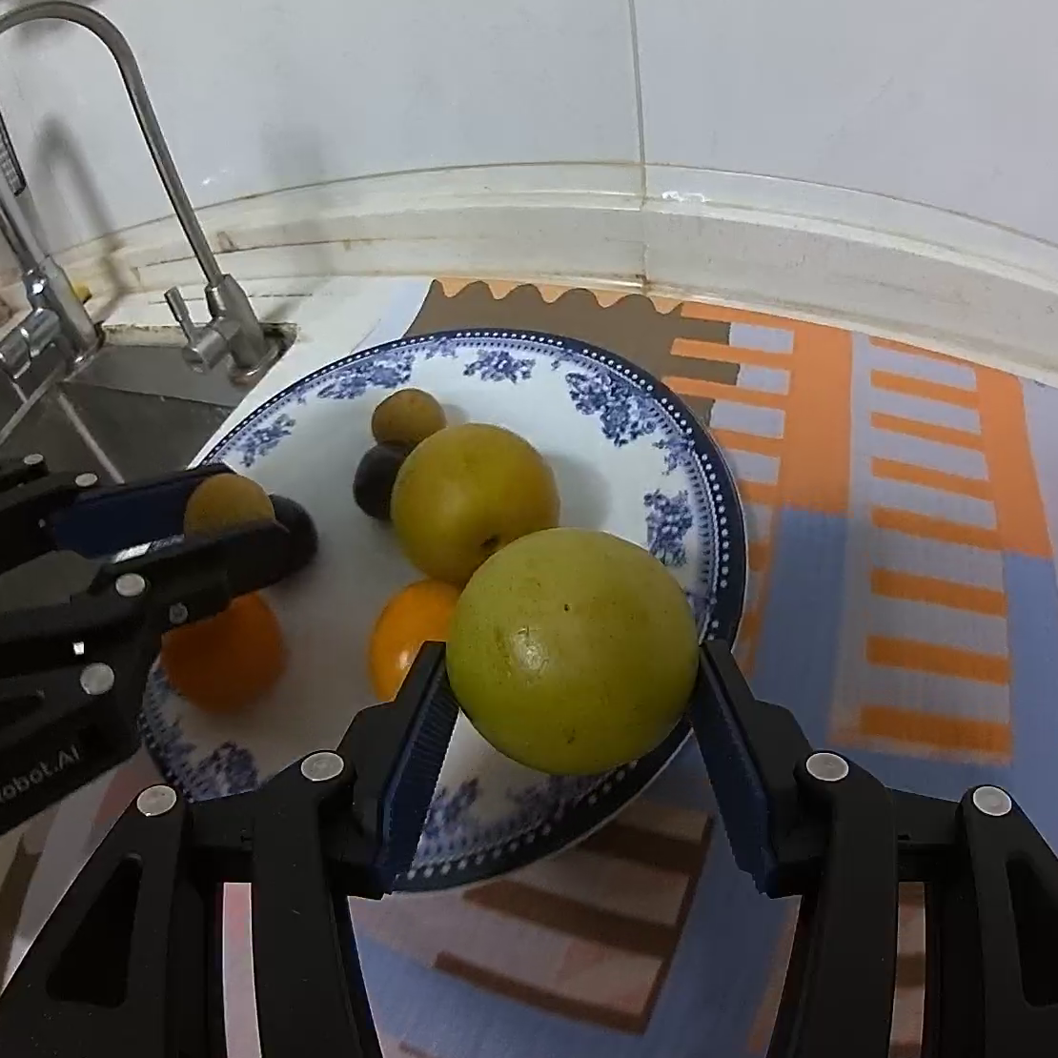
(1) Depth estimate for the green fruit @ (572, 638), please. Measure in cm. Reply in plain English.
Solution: I'd estimate 8.9 cm.
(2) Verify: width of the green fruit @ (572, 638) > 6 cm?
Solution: no
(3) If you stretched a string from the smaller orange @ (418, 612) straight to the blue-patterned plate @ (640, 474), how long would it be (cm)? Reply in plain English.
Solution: Best guess: 8.7 cm.
